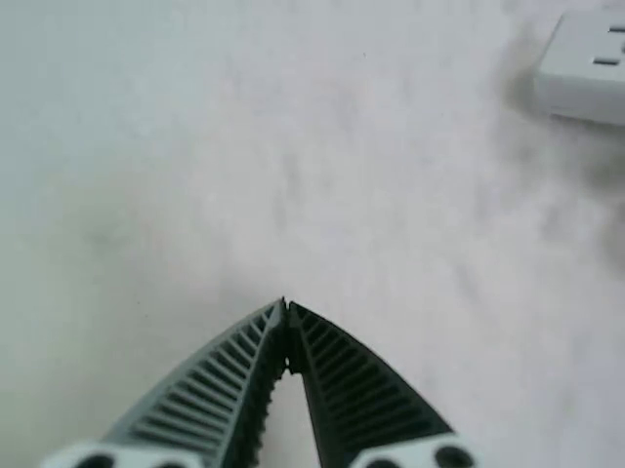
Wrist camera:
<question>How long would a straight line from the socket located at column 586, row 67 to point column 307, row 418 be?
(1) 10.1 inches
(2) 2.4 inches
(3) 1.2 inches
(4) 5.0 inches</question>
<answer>(4)</answer>
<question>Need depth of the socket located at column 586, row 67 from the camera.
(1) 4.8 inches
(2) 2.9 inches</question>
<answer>(1)</answer>
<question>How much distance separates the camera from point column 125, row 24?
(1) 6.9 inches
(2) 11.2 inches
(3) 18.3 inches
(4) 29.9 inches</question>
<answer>(1)</answer>
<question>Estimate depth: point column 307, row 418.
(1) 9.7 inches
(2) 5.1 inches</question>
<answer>(2)</answer>
